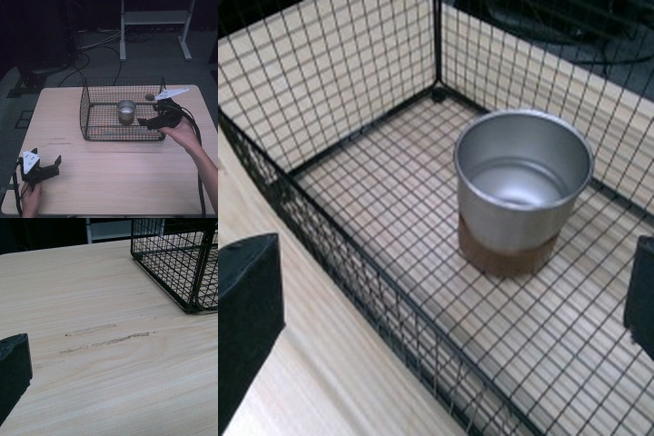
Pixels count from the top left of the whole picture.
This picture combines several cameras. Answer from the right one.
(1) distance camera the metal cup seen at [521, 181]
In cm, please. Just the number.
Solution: 29.1
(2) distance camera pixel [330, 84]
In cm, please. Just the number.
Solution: 43.4
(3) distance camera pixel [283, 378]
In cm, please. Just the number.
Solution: 25.6
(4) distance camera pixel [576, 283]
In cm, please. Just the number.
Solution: 29.0
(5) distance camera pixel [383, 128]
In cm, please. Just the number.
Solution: 38.8
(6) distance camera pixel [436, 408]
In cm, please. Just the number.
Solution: 24.6
